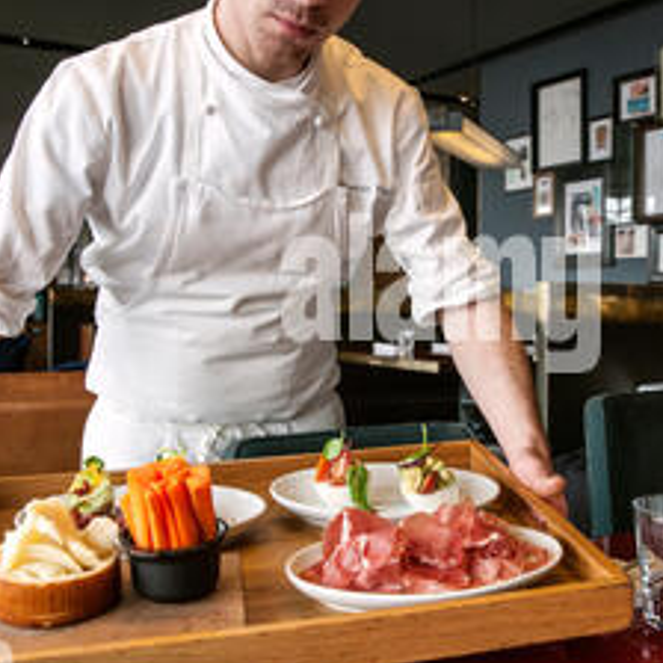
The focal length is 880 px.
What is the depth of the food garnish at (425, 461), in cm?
103.0
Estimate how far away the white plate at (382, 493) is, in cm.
109.7
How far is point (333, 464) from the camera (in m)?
1.083
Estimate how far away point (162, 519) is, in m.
0.761
